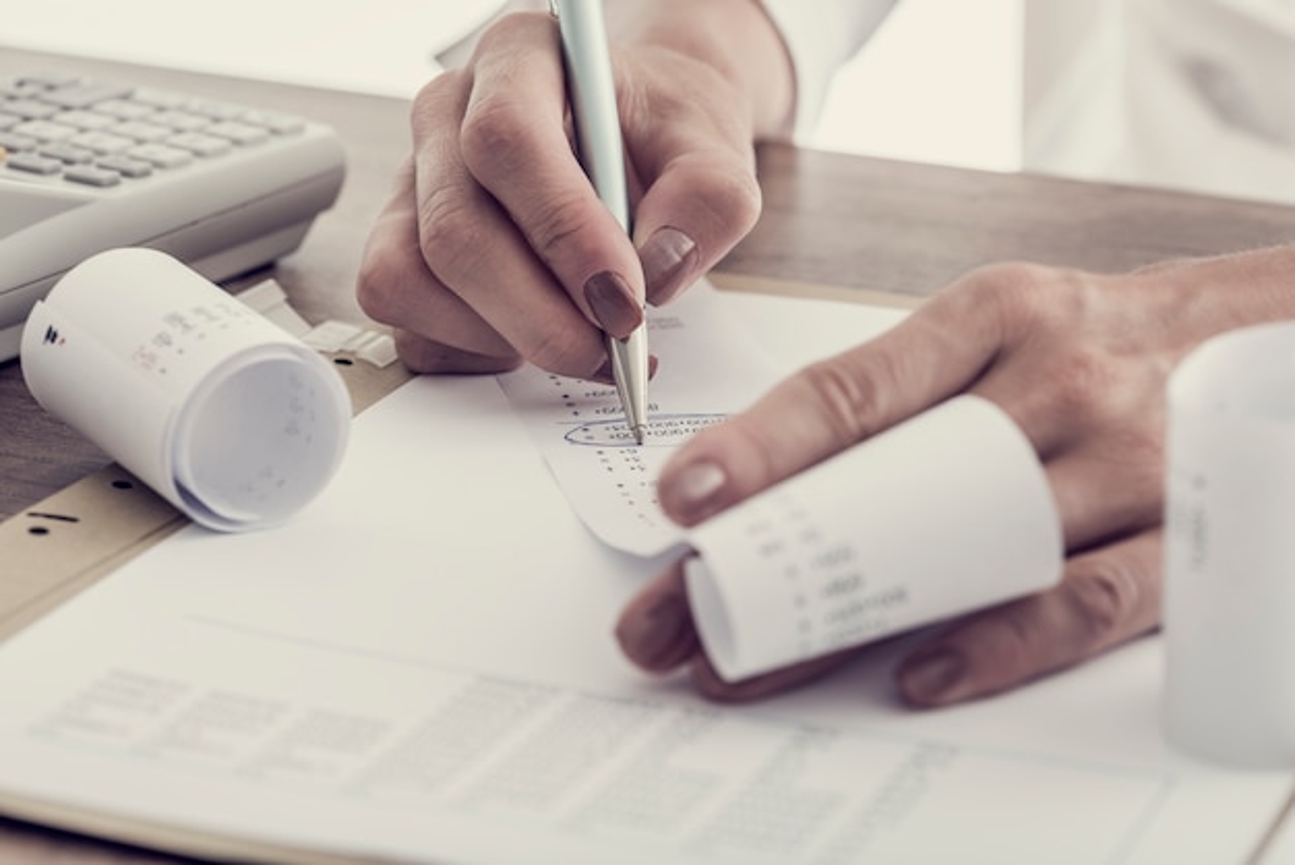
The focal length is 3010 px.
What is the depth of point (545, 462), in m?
0.556
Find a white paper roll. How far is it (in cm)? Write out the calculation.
Position in the image: (876, 541)
Edges: (694, 615), (1041, 474)
Size in pixels = √((1041 − 694)² + (615 − 474)²) = 375 px
True size ≈ 5.6 cm
Depth = focal length × true size ÷ size in pixels = 3010 × 5.6 ÷ 375 = 44.9 cm
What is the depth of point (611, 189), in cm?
58.9
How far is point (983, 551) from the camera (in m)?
0.450
